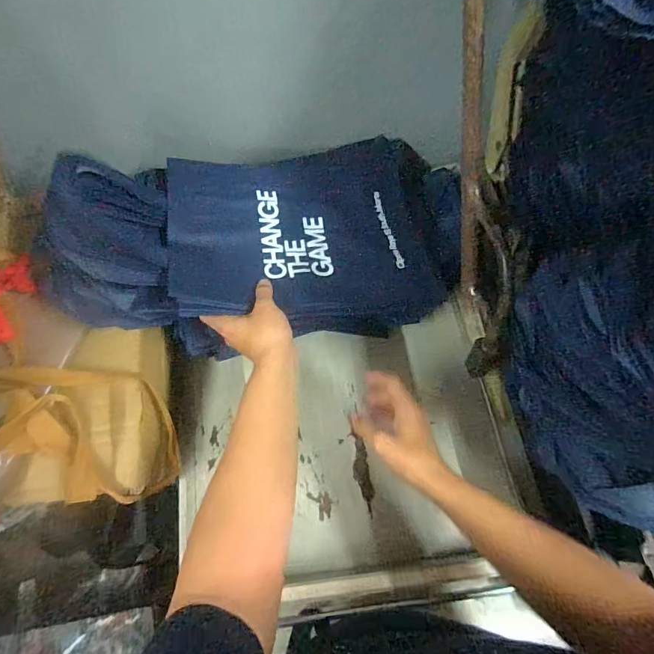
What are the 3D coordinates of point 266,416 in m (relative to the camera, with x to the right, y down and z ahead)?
(-0.060, 0.087, 0.415)

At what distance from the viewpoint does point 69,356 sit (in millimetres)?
521

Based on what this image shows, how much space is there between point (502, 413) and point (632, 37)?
0.428m

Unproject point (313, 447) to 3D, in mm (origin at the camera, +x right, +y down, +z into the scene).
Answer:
(-22, 173, 624)

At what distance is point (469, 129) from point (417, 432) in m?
0.316

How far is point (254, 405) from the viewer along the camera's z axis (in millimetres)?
418

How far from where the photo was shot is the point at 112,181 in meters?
0.490

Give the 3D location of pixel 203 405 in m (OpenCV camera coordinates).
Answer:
(-0.188, 0.118, 0.634)

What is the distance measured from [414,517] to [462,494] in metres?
0.195

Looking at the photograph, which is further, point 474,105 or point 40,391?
point 40,391

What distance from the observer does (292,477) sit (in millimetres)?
402

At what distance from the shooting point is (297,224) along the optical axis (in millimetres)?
592

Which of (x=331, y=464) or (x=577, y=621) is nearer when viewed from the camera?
(x=577, y=621)

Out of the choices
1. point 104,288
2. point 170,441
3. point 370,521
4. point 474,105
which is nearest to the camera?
point 474,105

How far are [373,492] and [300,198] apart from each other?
0.430m

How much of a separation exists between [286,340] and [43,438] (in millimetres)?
293

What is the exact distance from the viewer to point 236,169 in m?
0.593

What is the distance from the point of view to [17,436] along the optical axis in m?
0.455

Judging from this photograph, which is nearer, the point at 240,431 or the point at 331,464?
the point at 240,431

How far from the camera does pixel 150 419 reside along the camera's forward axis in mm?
514

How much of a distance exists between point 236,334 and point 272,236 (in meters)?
0.171

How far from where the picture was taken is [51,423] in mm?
464

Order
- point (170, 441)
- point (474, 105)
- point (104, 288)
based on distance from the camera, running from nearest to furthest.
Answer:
point (474, 105), point (104, 288), point (170, 441)
